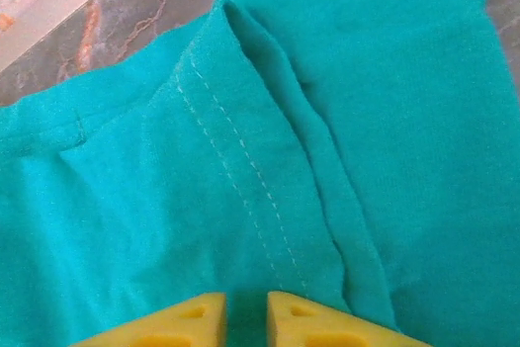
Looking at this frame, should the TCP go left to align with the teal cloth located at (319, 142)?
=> no
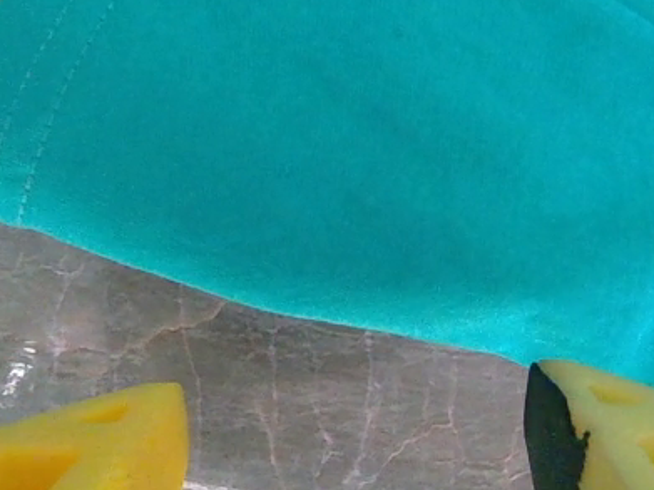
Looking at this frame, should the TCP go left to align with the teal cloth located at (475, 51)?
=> no
